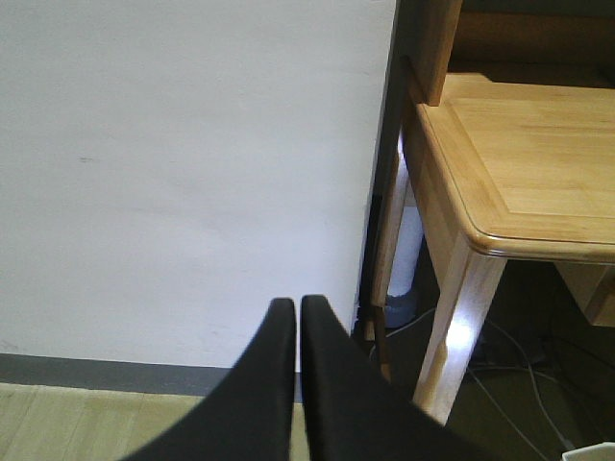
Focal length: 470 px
Input: Verify: the spot at pixel (400, 187) has smaller depth from the camera than the spot at pixel (439, 308).
[A] Yes [B] No
Output: [B] No
Input: which one closer to camera, the spot at pixel (227, 265) or the spot at pixel (104, 132)?
[A] the spot at pixel (227, 265) [B] the spot at pixel (104, 132)
Output: [B] the spot at pixel (104, 132)
Input: Which is closer to the camera if you compare the spot at pixel (27, 334) and the spot at pixel (152, 82)?
[A] the spot at pixel (152, 82) [B] the spot at pixel (27, 334)
Output: [A] the spot at pixel (152, 82)
Input: What is the distance between the camera and the spot at pixel (86, 397)?
[A] 106.8 centimetres [B] 53.6 centimetres
Output: [A] 106.8 centimetres
